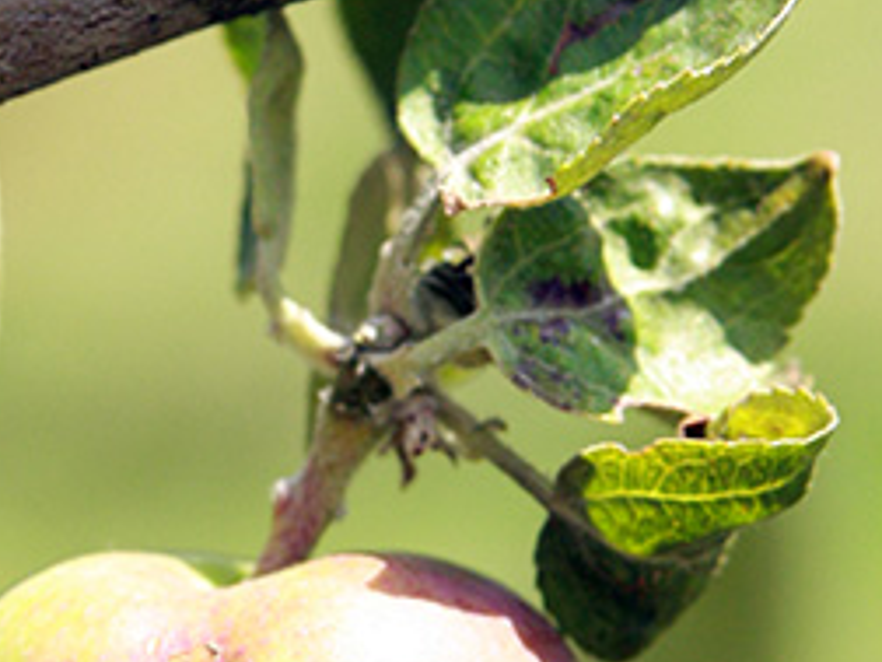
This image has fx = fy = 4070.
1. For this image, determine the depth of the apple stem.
roughly 34.0 cm
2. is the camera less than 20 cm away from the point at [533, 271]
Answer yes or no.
no
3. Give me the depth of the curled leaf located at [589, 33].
roughly 32.9 cm
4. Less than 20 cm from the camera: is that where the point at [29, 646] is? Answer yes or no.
no
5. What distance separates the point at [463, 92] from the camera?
roughly 33.6 cm
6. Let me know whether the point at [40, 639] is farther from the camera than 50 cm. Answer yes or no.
no
